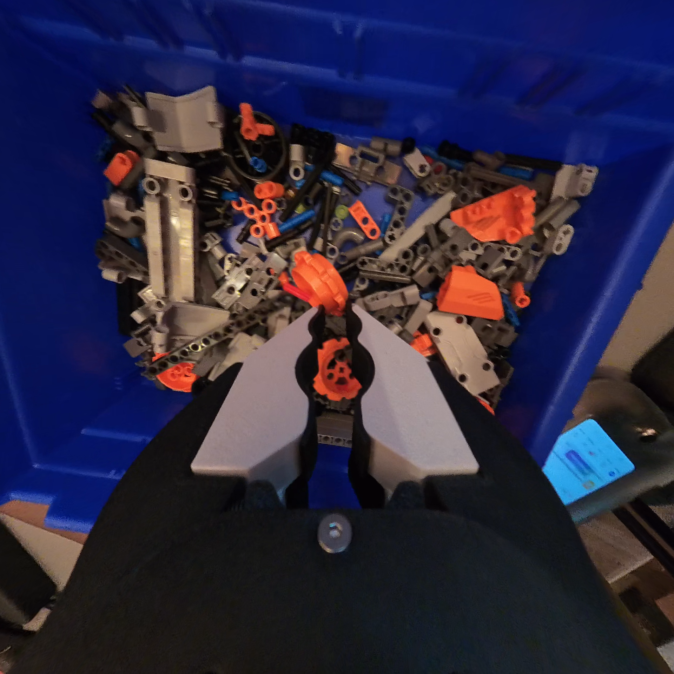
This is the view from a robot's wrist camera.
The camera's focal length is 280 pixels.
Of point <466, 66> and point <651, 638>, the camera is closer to point <466, 66>.
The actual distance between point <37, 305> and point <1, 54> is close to 10 cm.
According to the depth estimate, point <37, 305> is 14 cm from the camera.
